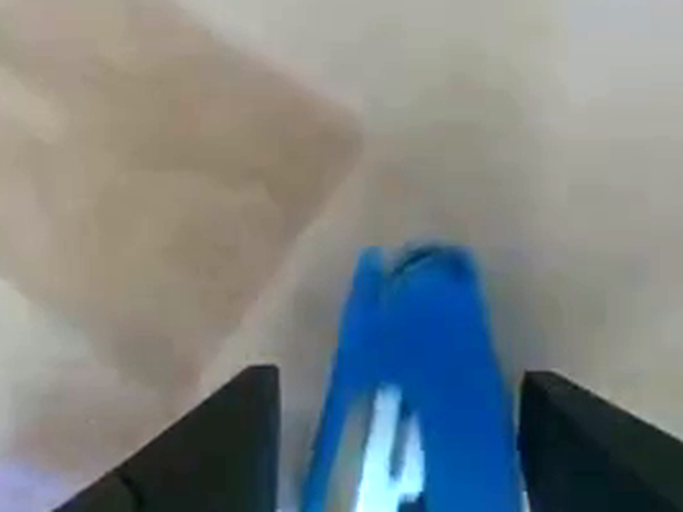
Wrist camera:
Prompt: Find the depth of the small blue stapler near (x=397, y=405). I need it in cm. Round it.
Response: 11 centimetres.

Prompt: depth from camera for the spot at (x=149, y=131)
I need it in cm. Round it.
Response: 11 centimetres.

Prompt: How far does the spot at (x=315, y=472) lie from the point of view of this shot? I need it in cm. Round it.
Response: 12 centimetres.

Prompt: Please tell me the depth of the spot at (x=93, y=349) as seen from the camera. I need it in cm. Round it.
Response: 12 centimetres.

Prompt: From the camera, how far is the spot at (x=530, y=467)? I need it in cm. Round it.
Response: 10 centimetres.

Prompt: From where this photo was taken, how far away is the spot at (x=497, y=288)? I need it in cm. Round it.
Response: 11 centimetres.

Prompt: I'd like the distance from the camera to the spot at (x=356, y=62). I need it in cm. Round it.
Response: 10 centimetres.

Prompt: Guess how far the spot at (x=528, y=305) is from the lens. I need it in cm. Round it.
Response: 11 centimetres.

